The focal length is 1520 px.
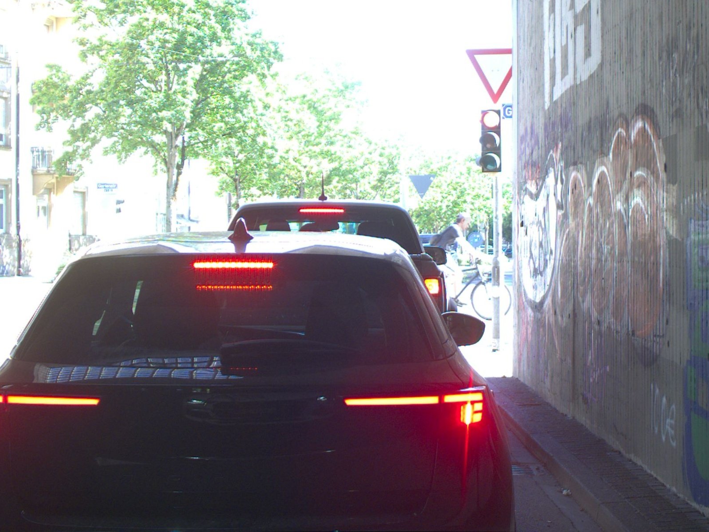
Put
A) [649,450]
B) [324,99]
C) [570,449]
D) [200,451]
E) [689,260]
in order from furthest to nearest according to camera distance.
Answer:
1. [324,99]
2. [570,449]
3. [649,450]
4. [689,260]
5. [200,451]

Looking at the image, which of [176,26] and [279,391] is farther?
[176,26]

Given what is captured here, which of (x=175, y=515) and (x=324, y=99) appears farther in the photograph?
(x=324, y=99)

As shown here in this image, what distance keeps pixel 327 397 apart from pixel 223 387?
0.98 feet

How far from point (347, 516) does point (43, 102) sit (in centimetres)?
5916

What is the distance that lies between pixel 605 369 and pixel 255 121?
51522 millimetres

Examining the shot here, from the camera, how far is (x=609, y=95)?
10.8 m

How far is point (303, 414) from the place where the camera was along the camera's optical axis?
14.2ft

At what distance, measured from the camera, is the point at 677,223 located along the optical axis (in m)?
8.54

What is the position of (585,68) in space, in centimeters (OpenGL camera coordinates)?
(182, 154, -1191)

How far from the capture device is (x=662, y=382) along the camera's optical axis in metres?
9.03

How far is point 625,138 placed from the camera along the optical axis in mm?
10256

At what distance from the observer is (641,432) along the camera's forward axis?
9.70 m

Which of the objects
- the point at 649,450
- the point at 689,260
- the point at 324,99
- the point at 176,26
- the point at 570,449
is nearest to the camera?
the point at 689,260

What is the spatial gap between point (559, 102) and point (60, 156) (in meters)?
52.5

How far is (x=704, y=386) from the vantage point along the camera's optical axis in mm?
7963

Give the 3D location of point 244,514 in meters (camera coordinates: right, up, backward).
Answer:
(-0.31, -0.70, -4.34)

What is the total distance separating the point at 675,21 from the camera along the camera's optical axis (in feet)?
28.3

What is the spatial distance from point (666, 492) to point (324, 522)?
472 centimetres

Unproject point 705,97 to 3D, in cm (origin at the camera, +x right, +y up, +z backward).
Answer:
(184, 87, -791)

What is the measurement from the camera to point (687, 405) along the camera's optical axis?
327 inches

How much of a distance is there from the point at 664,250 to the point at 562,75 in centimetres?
450
